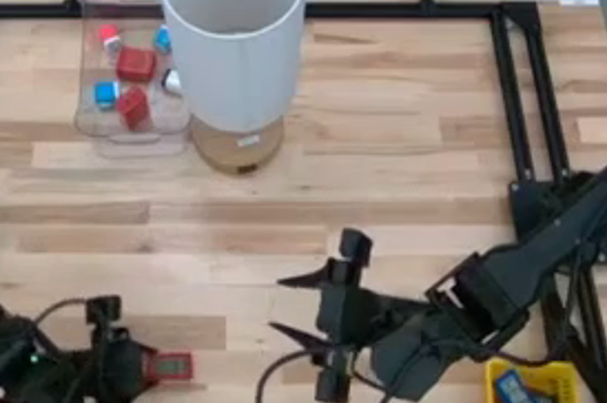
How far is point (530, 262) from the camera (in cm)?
65.5
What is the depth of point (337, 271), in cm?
75.9
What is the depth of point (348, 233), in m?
0.759
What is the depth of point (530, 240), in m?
0.660
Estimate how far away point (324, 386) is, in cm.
71.0
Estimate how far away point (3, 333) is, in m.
0.732
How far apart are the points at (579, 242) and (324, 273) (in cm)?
25.1
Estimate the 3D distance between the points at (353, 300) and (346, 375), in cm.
9.7
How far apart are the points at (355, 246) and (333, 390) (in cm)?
14.6
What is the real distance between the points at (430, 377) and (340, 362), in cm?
14.2
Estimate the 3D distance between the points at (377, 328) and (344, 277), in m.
0.065
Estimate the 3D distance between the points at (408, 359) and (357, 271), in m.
0.152
